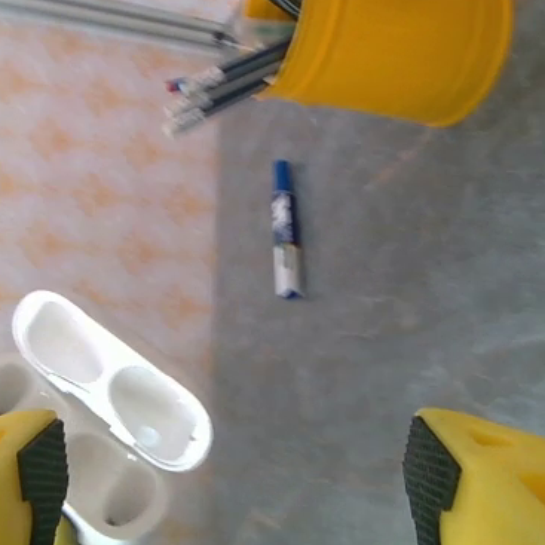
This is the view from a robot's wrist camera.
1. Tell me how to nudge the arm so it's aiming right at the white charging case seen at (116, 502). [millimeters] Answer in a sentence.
Shift it 27 millimeters to the left and 45 millimeters down.
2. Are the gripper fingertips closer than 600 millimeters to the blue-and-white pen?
yep
